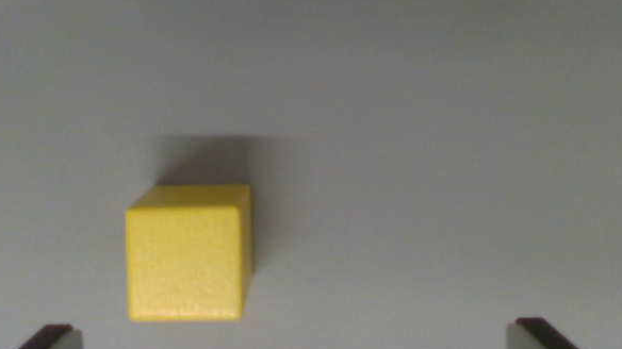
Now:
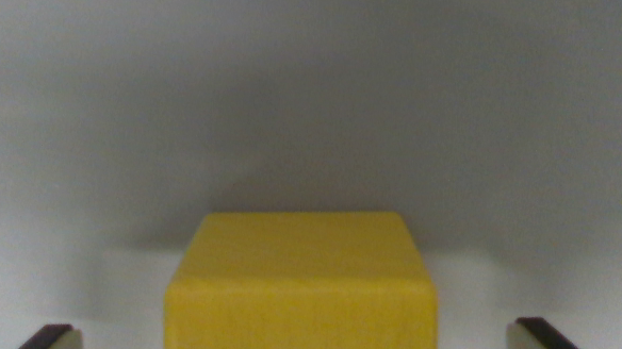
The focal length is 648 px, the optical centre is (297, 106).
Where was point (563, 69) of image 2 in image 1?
[320, 114]
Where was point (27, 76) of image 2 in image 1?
[62, 122]
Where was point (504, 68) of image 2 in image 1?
[292, 114]
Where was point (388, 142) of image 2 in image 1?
[238, 151]
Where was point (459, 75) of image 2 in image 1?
[271, 117]
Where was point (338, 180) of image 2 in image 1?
[215, 170]
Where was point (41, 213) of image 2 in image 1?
[69, 189]
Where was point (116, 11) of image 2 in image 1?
[104, 90]
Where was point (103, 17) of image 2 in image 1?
[98, 93]
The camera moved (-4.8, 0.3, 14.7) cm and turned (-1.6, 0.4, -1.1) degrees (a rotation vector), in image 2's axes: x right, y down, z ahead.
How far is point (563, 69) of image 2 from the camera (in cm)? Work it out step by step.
In image 1: (320, 114)
Lens distortion: small
Corrected for the turn = (320, 114) rotated by (1.6, -0.4, 1.1) degrees = (315, 96)
Shift in x = 315 - 563 = -248 px
Pixels from centre = 315 - 297 = 18 px
Depth = (focal length * move right - pixels from centre * move ahead) / shift = (648 * (-4.8) - 18 * 14.7) / (-248) = (-3110.4 - 264.6) / (-248) = -3375 / (-248) = 13.6 cm
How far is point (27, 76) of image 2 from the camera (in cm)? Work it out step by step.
In image 1: (62, 122)
Lens distortion: small
Corrected for the turn = (62, 122) rotated by (1.6, -0.4, 1.1) degrees = (57, 99)
Shift in x = 57 - 27 = 30 px
Pixels from centre = 57 - 297 = -240 px
Depth = (focal length * move right - pixels from centre * move ahead) / shift = (648 * (-4.8) - (-240) * 14.7) / 30 = (-3110.4 - (-3528)) / 30 = 417.6 / 30 = 13.9 cm
